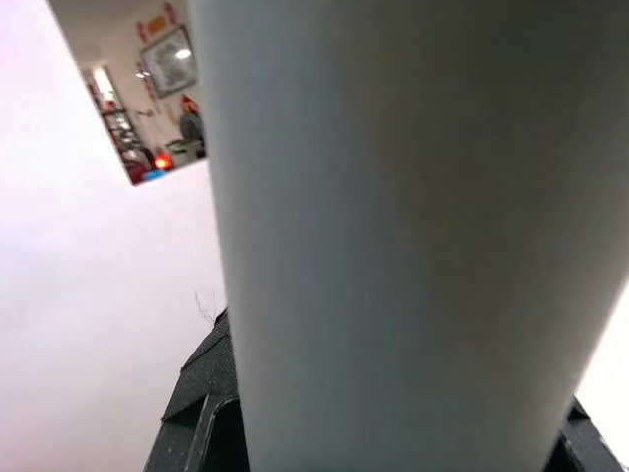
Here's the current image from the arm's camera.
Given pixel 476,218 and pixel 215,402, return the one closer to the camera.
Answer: pixel 476,218
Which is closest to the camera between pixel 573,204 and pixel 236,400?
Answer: pixel 573,204
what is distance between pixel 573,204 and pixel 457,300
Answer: 16 mm
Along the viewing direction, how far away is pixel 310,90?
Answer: 40 mm
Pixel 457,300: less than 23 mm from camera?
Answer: no
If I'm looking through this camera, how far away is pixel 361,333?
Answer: 50 mm
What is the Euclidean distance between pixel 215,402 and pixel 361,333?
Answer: 30 mm
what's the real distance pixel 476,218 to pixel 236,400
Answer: 46 mm
